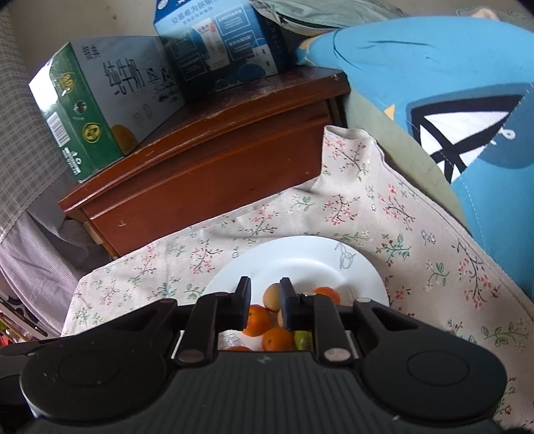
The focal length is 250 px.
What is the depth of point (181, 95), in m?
0.517
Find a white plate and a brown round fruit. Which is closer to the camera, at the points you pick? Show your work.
White plate: pixel (312, 261), depth ≈ 27.8 cm
Brown round fruit: pixel (271, 295), depth ≈ 23.9 cm
Depths: 23.9 < 27.8
Closer: brown round fruit
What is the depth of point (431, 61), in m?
0.111
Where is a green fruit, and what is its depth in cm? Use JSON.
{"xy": [303, 338], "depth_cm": 19.2}
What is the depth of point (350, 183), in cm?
33.2
